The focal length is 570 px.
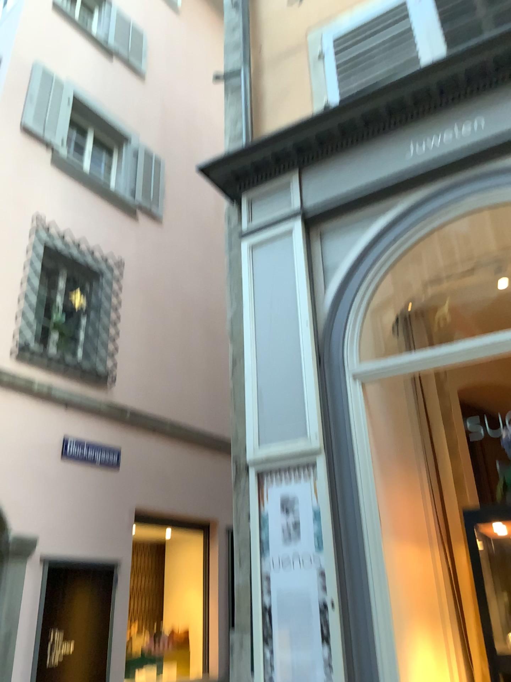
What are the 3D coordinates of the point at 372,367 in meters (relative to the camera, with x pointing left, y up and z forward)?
(-0.72, -0.20, 3.46)

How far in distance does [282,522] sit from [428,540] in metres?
1.10

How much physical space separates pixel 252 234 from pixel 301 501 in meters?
1.98

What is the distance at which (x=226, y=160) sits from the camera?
4402 mm

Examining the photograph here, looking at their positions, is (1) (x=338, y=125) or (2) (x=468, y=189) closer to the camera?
(2) (x=468, y=189)

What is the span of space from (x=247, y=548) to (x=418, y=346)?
207cm

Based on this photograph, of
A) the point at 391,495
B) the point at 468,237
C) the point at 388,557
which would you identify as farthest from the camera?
the point at 468,237

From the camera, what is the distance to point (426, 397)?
13.6ft

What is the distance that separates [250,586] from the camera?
3281mm

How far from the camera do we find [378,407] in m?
3.65

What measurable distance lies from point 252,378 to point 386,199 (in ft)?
4.92

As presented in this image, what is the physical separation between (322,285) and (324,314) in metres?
0.23

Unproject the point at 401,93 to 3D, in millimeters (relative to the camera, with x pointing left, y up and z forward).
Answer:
(-993, 1618, 3850)

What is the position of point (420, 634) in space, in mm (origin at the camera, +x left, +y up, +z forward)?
(-1008, -1819, 3469)

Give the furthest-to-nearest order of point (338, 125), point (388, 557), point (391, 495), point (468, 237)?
1. point (338, 125)
2. point (468, 237)
3. point (391, 495)
4. point (388, 557)

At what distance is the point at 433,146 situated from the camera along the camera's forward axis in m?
3.73

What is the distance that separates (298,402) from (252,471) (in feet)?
1.68

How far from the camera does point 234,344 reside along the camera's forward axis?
4.11m

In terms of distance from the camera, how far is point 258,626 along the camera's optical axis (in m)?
3.16

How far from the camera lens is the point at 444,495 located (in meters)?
3.96

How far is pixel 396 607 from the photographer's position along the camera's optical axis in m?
3.03

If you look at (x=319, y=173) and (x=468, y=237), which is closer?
(x=468, y=237)

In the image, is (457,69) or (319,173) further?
(319,173)
